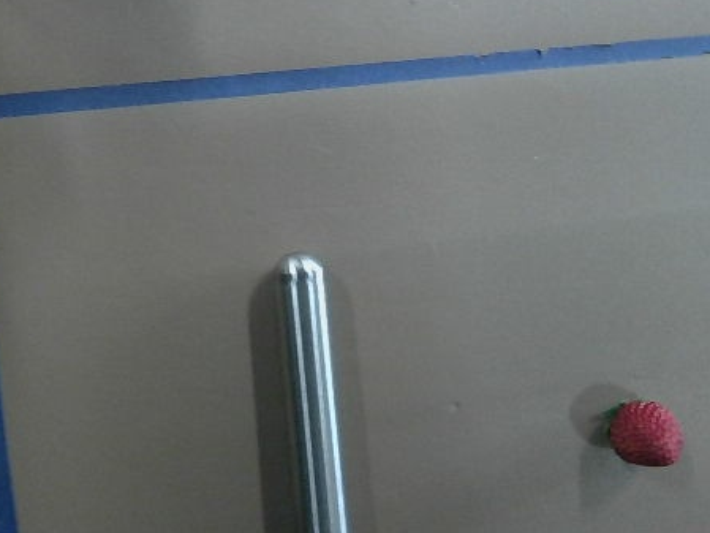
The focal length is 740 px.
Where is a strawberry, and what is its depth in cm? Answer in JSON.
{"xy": [645, 434], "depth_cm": 33.2}
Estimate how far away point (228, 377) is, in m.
0.329
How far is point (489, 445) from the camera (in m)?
0.348
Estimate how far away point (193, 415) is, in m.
0.327
